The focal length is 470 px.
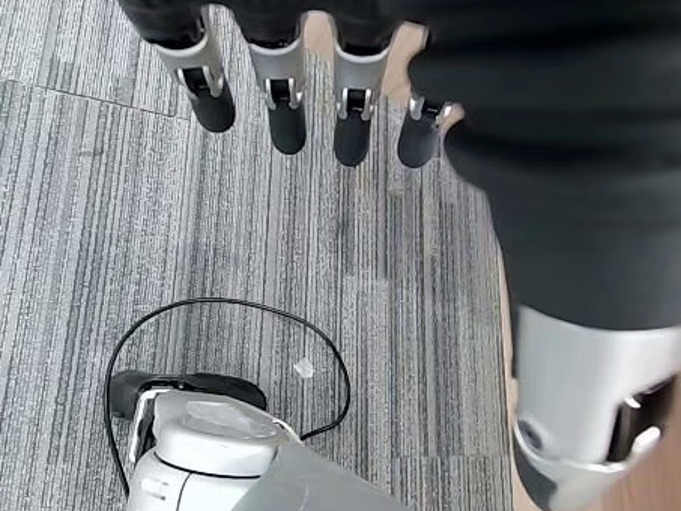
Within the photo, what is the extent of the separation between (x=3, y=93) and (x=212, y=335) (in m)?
0.376

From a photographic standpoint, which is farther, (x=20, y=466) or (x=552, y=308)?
(x=20, y=466)

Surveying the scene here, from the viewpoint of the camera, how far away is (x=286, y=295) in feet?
2.086

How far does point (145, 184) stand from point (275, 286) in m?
0.212

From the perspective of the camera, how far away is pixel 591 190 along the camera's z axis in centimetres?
6.0

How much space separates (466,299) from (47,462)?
605 millimetres

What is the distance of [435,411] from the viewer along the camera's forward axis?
0.688 meters

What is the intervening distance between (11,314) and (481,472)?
2.152ft

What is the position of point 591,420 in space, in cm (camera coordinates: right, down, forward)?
(4.3, 2.9, 8.2)

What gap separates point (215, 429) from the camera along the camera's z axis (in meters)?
0.280

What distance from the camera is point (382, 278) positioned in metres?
0.705

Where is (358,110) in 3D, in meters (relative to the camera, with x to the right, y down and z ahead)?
(0.006, -0.052, 0.172)

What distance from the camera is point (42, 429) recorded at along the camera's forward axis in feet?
1.581

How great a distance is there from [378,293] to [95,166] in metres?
0.413

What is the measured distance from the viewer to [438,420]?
68.6 centimetres

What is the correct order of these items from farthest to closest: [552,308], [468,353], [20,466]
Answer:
1. [468,353]
2. [20,466]
3. [552,308]

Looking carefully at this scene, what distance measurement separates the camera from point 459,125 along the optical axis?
72 millimetres

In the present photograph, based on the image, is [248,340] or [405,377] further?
[405,377]

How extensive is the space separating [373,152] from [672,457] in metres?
0.697

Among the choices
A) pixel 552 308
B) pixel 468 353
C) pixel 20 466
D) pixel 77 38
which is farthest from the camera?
pixel 468 353

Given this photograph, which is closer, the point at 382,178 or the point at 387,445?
the point at 387,445

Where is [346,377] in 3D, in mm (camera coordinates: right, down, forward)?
(7, 170, 643)

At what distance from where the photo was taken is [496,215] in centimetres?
7.5
